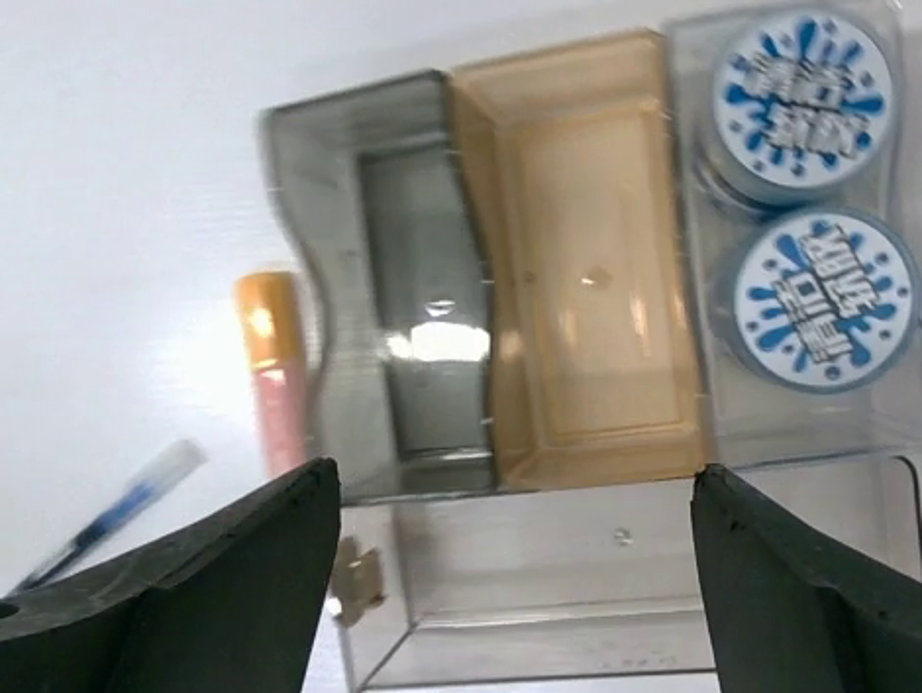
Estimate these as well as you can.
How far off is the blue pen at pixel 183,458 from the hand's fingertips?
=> approx. 30.3 cm
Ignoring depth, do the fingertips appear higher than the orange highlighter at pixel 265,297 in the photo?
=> no
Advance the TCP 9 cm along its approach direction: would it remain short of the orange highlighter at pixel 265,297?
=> yes
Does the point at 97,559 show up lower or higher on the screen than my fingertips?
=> lower
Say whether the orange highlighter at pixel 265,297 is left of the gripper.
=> yes
